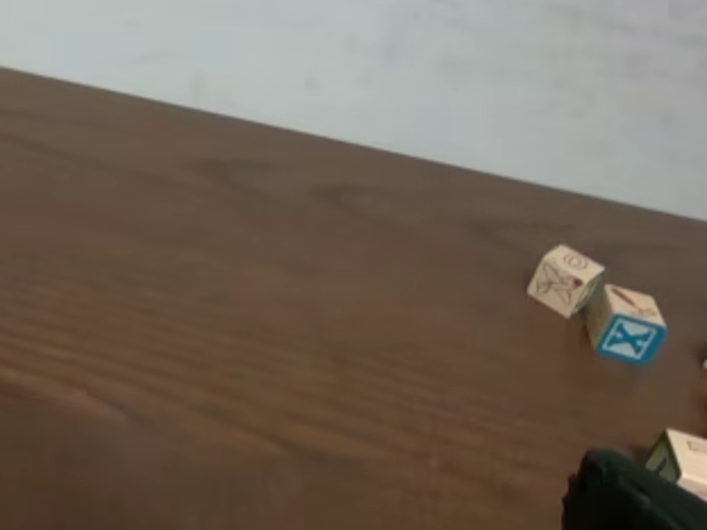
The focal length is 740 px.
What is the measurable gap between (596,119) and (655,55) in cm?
6.2

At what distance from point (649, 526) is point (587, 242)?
20.49 inches

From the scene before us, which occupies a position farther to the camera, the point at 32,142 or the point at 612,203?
the point at 612,203

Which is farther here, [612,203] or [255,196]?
[612,203]

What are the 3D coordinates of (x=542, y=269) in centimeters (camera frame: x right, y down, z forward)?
(11.5, 0.2, 48.3)

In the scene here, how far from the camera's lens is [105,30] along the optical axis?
0.561 metres

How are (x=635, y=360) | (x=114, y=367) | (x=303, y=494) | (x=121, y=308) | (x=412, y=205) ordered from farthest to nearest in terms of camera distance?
(x=412, y=205) → (x=635, y=360) → (x=121, y=308) → (x=114, y=367) → (x=303, y=494)

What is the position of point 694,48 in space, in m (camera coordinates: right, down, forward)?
(0.256, -0.166, 0.598)

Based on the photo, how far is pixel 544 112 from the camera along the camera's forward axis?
2.032 feet

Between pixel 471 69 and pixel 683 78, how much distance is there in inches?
6.39

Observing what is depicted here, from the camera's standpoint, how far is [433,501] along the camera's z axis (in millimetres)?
329

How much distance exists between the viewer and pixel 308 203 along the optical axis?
1.697 ft

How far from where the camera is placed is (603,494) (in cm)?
9.4

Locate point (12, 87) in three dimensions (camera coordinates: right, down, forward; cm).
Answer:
(-26.9, -14.0, 54.5)

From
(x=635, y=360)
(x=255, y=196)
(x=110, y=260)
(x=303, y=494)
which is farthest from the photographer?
(x=255, y=196)

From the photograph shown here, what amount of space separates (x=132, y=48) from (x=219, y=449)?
37.8 cm

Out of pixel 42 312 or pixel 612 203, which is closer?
pixel 42 312

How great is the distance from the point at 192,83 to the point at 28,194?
203 mm

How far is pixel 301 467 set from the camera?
1.058ft

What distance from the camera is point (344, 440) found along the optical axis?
1.124 ft

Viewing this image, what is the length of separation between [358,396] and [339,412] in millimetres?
16

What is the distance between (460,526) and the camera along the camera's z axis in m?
0.324

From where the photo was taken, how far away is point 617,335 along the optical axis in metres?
0.453
